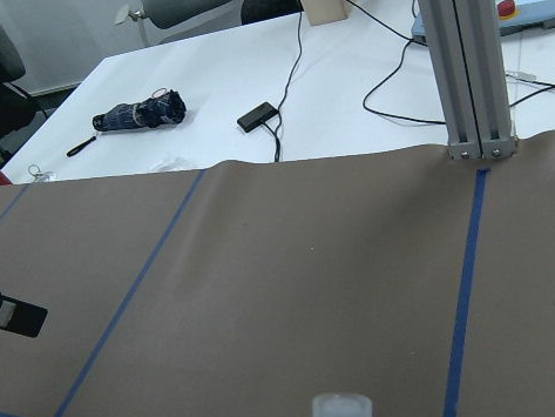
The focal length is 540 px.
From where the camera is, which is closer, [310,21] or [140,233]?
[140,233]

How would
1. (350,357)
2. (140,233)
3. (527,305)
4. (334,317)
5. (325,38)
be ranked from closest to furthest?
(527,305) → (350,357) → (334,317) → (140,233) → (325,38)

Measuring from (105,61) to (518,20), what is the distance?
120.4 centimetres

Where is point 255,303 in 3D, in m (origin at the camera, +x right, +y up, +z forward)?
(-0.024, -0.102, 0.576)

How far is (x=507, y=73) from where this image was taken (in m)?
0.858

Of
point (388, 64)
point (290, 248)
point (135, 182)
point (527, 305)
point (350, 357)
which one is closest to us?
point (527, 305)

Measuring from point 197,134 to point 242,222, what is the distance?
0.484 m

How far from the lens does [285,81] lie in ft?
3.710

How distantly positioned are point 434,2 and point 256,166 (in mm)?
345

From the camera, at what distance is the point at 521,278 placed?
0.469m

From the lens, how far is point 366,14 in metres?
1.202

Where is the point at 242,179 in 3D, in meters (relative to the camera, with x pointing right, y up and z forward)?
(-0.048, 0.040, 0.748)

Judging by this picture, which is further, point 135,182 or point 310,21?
point 310,21

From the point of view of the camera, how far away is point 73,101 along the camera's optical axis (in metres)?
1.528

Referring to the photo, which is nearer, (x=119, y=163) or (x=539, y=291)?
(x=539, y=291)

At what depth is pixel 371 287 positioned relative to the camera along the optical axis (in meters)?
0.529

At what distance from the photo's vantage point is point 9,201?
3.242ft

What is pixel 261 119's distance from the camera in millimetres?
1045

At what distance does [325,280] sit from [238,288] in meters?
0.103

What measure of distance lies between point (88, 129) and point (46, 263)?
630 mm

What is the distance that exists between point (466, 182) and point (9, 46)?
8.889 ft

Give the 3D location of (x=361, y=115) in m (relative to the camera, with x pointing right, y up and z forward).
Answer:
(0.146, 0.160, 0.939)

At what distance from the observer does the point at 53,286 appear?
74.8 cm
